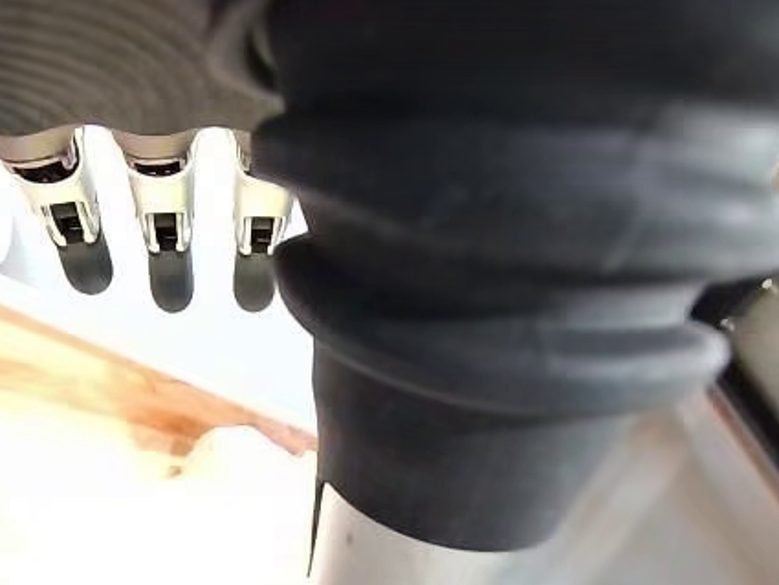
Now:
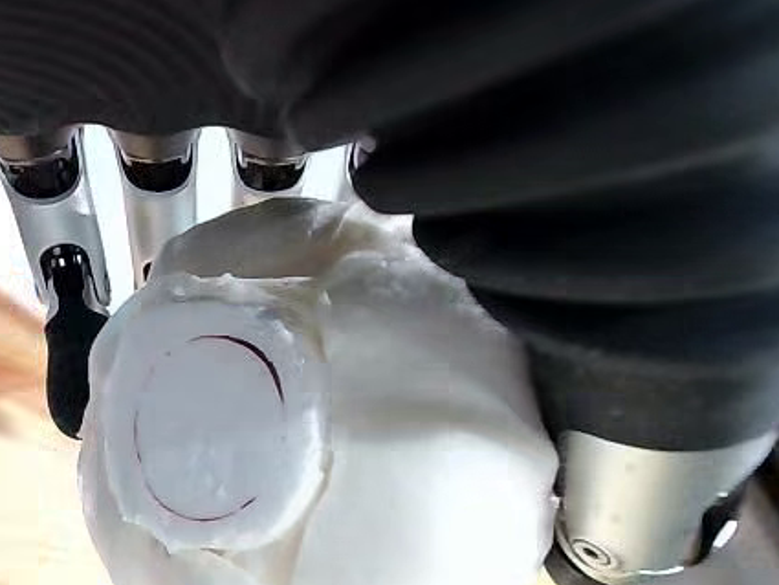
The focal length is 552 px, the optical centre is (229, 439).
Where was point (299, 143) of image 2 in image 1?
on the gripper
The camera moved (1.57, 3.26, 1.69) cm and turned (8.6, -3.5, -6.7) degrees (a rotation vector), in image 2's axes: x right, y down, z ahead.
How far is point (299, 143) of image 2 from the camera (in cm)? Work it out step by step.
Match in image 1: it moves with the camera, so can't triangulate
Depth by eye ≈ 6.6 cm
